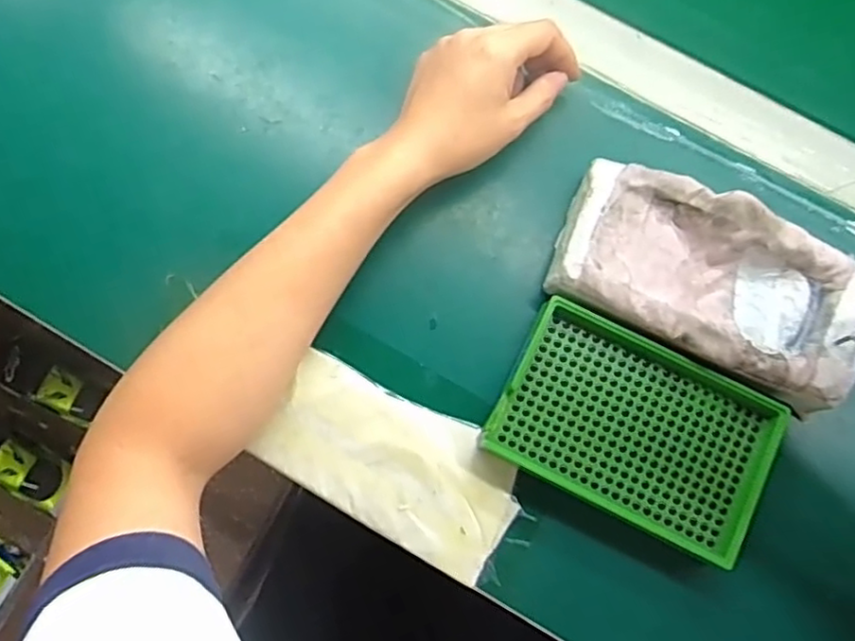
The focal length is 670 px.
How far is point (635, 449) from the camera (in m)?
0.350
